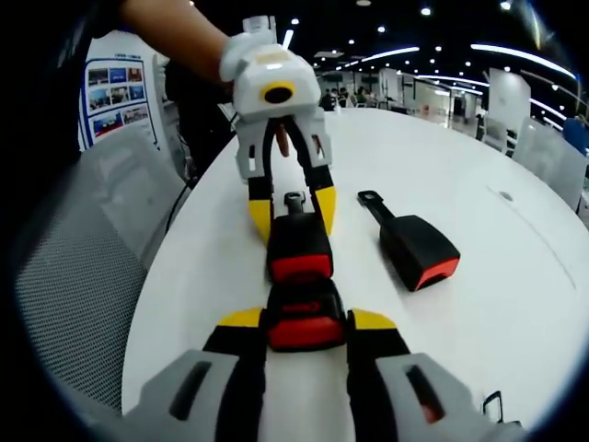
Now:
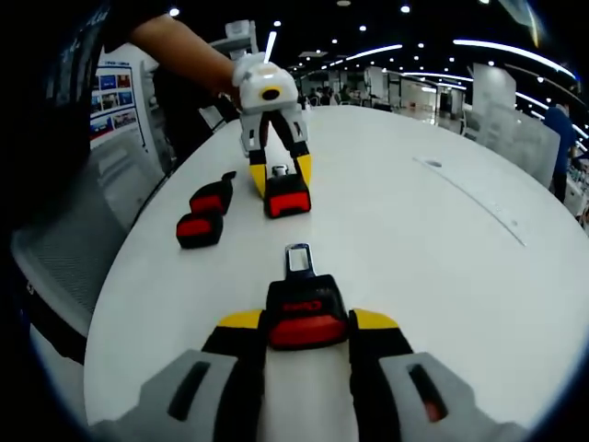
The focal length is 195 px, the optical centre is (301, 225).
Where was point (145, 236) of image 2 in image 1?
[175, 298]
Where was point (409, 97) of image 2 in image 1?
[423, 100]
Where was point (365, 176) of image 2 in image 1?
[463, 212]
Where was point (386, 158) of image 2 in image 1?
[464, 185]
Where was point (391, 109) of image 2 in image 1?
[407, 112]
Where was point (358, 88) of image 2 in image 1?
[373, 90]
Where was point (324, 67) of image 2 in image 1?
[339, 68]
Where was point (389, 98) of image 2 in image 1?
[404, 101]
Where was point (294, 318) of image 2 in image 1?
on the gripper
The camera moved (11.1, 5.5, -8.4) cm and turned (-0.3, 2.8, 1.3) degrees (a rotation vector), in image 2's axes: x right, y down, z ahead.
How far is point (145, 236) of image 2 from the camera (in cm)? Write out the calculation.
Same point in image 1: (175, 298)
Lens distortion: too large to triangulate
Depth by eye: about 22.6 cm
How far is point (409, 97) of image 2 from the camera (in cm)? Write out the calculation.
Same point in image 1: (423, 100)
Lens distortion: too large to triangulate
Depth by eye: about 425.3 cm
